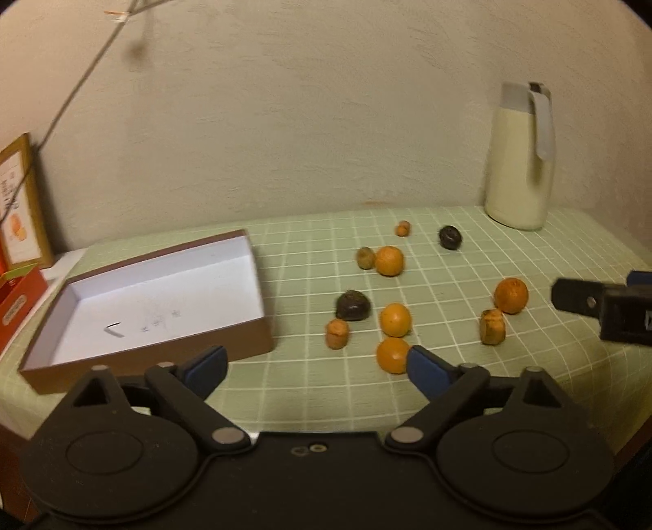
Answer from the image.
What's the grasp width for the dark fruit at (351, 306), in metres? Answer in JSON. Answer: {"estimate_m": 0.037}
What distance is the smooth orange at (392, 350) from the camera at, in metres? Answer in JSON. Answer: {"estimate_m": 0.255}
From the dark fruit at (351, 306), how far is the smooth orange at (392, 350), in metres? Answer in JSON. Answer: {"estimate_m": 0.077}
